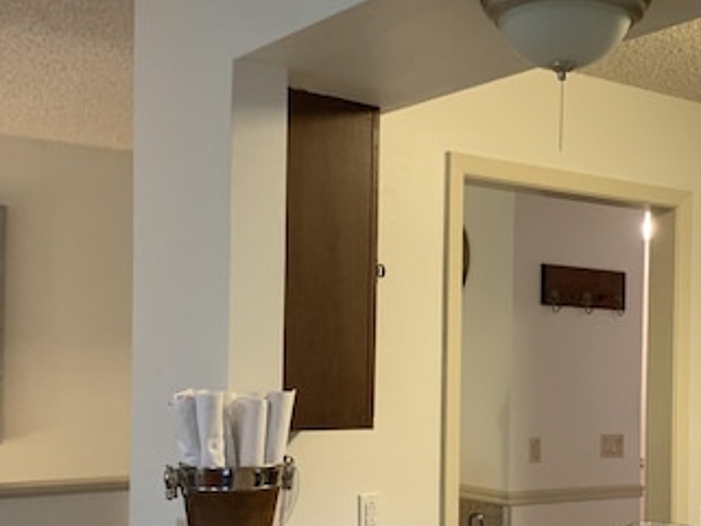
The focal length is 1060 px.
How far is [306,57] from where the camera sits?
2.09 metres

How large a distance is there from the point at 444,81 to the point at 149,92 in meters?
0.67

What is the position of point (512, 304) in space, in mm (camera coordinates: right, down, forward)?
(715, 182, 4661)

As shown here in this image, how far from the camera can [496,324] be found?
15.4 feet

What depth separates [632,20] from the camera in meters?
1.70

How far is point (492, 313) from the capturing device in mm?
4722

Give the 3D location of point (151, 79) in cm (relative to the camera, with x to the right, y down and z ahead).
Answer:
(-43, -40, 243)

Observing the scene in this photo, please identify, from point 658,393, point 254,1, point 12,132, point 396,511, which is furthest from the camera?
point 12,132

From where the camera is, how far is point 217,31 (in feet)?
7.13

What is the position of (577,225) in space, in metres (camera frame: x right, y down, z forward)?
(1.04, -0.17, 4.82)

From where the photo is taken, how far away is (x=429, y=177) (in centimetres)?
283

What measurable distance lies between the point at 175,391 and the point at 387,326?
669 mm

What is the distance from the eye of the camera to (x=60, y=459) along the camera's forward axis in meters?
4.42

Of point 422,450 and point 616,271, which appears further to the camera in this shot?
point 616,271

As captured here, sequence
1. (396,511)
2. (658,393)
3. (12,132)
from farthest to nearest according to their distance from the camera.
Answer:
(12,132)
(658,393)
(396,511)

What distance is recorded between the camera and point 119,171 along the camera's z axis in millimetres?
4648

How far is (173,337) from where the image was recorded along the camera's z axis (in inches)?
89.9

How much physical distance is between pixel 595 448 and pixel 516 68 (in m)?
3.08

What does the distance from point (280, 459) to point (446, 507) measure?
3.08 feet

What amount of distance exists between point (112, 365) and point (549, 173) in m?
2.29

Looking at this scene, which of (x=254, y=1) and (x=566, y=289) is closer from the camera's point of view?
(x=254, y=1)

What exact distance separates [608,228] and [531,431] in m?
1.05

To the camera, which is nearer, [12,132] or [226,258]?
[226,258]
